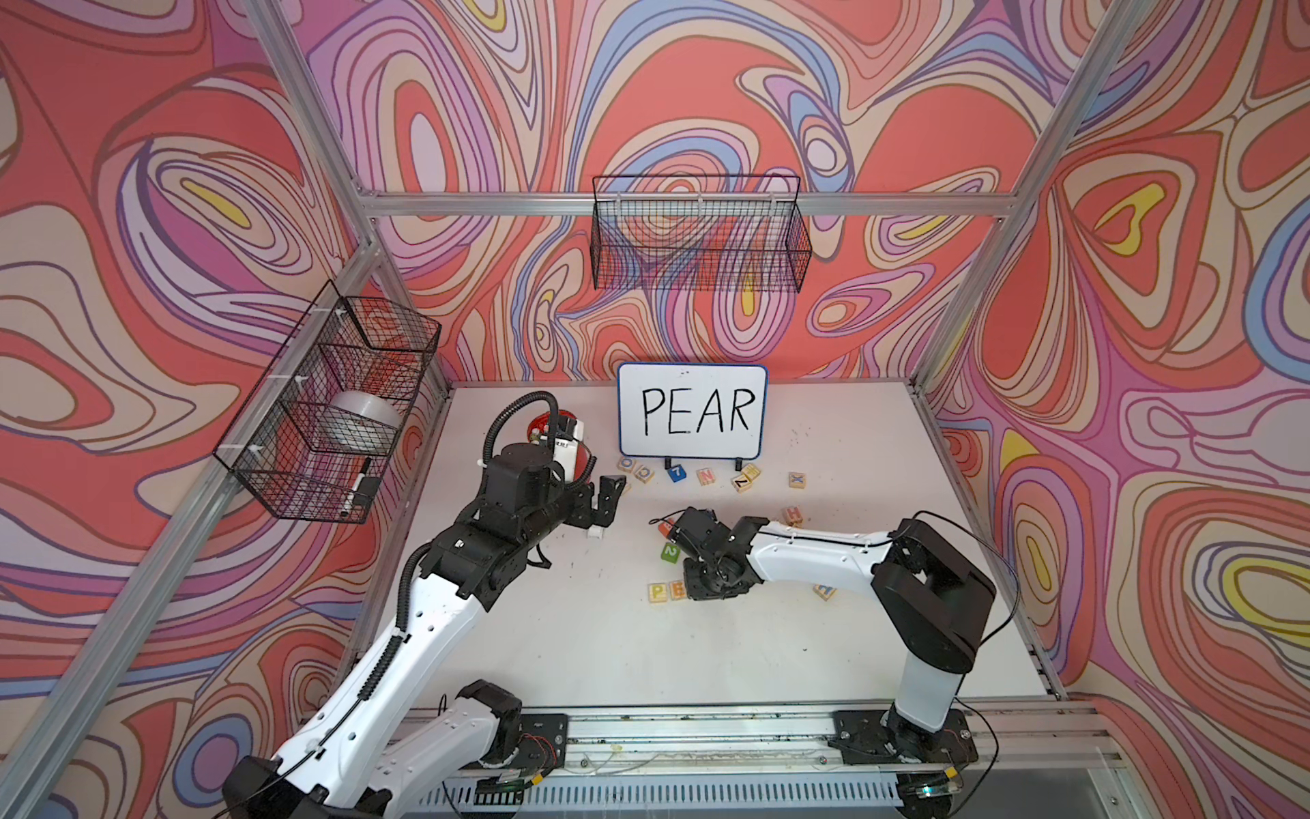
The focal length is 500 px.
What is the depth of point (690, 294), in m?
1.093
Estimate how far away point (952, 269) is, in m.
1.044
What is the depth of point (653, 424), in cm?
104.1
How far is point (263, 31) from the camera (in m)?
0.695
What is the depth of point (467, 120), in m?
0.825
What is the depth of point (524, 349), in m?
1.187
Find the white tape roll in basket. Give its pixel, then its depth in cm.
(355, 420), 70.8 cm
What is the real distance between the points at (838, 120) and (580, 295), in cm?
57.8
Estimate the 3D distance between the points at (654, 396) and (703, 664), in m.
0.497
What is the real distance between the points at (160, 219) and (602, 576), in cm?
76.6
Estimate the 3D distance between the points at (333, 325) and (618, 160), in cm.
55.2
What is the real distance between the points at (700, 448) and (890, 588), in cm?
59.7
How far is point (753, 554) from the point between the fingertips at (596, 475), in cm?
25.8
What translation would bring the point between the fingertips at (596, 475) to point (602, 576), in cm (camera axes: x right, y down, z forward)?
-1.2, 20.1, 17.5
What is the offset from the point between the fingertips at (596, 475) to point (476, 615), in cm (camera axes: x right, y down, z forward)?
-8.4, 11.4, -25.8
